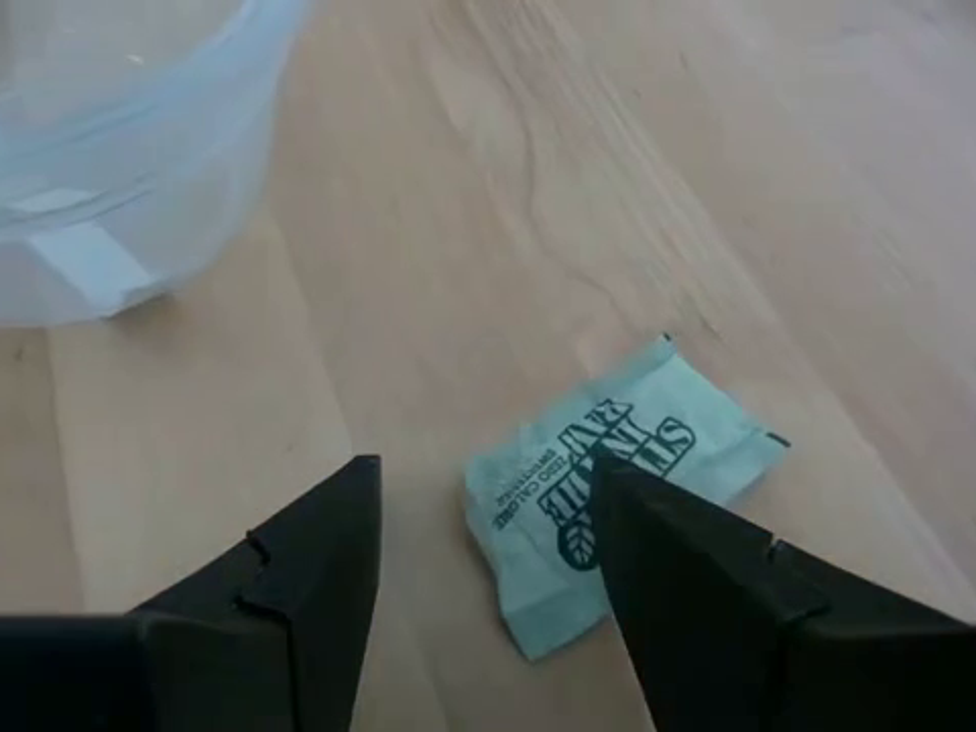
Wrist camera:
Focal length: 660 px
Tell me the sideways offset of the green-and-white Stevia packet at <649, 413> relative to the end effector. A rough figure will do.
Right 3 cm
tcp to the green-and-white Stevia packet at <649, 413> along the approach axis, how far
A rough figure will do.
Approx. 1 cm
